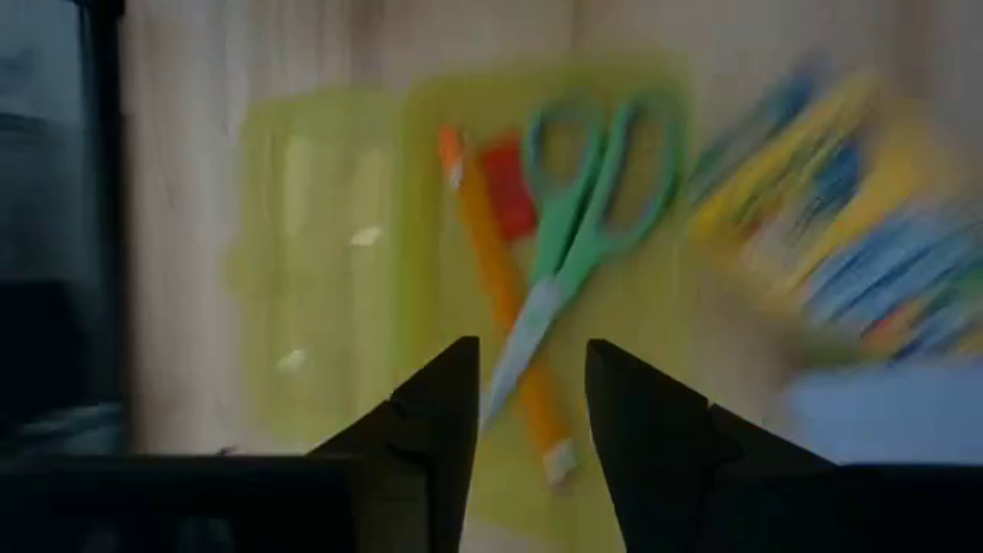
From the fingertips, the distance to the orange pencil seen at 499,300 comes to 14.4 cm.
The forward distance from the fingertips along the tool axis to the tiny red block seen at 504,183 is 15.9 cm.
To grasp the pale blue notepad seen at 890,415, the jaws have to slide right.
Relative to where the jaws point in the wrist view, the yellow-green crayon box seen at 860,200 is 2.3 cm up.
To line the gripper up with the tiny red block seen at 504,183, it needs to move 0.6 cm to the left.
The left/right gap between the gripper fingers and the yellow-green crayon box seen at 860,200 measures 11.8 cm to the right.
From the hand's current position, the yellow translucent case seen at 315,263 is to the left.
In the camera picture, the jaws need to travel toward the tiny red block seen at 504,183 by going up.
